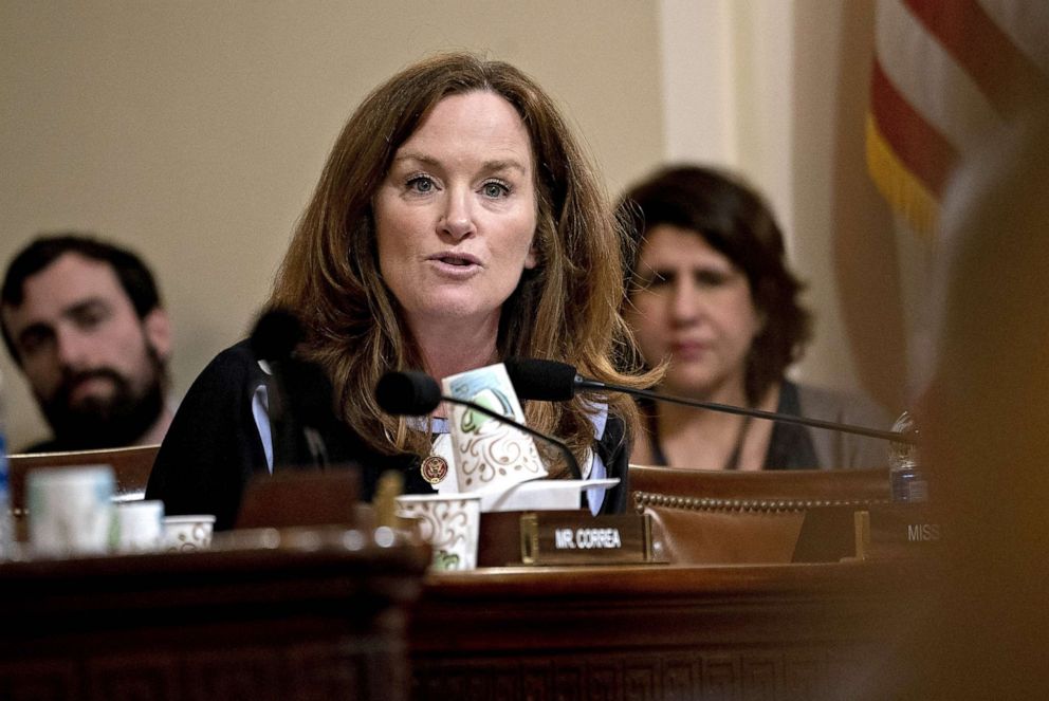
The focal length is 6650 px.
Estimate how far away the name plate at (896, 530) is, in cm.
471.8
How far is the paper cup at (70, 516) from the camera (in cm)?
435.0
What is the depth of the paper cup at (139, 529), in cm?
437.2
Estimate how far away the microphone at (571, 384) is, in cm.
475.9
